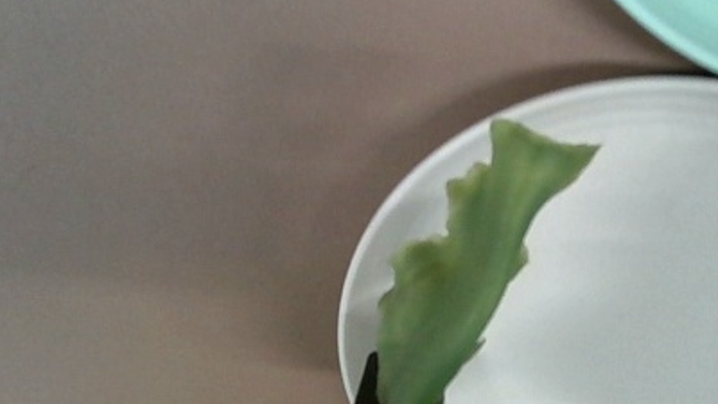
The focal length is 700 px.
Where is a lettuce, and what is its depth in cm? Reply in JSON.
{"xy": [472, 272], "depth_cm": 13.0}
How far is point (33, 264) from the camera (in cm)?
26.8
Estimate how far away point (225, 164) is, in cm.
23.9
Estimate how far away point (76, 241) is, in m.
0.261
